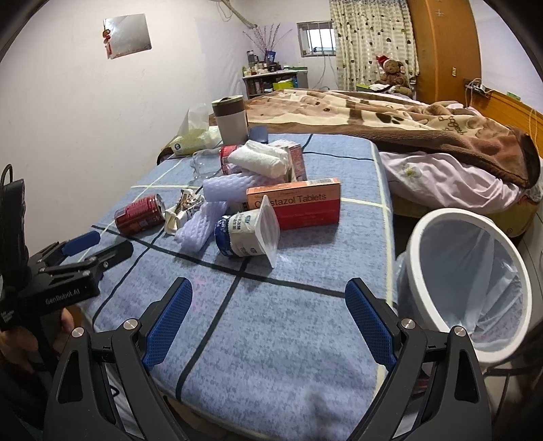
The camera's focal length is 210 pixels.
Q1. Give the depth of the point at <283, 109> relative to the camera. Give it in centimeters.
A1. 99.5 centimeters

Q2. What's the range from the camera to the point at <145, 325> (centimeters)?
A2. 6.9 centimeters

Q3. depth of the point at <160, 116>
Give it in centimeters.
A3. 132.0 centimeters

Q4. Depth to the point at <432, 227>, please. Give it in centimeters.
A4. 23.1 centimeters

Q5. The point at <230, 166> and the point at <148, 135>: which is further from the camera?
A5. the point at <148, 135>

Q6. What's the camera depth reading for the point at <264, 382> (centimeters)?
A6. 13.6 centimeters

